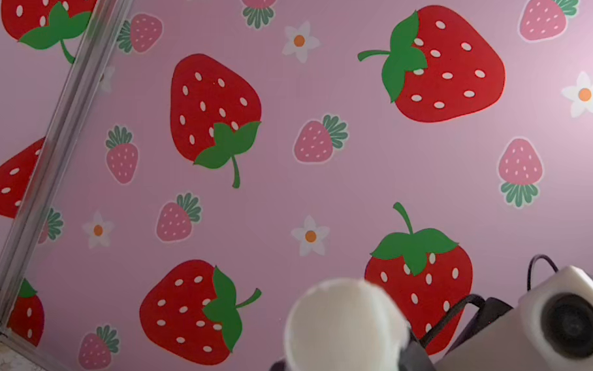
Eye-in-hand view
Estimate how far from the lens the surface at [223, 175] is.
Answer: 76.3 cm
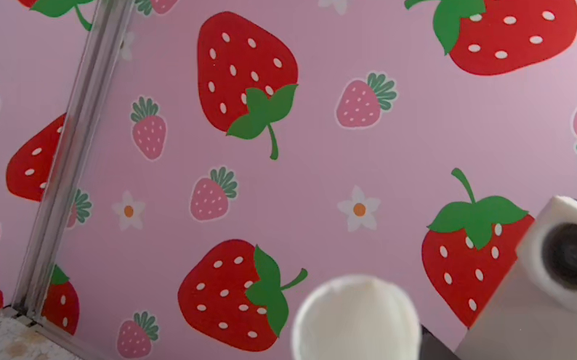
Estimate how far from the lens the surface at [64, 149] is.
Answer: 86.3 cm
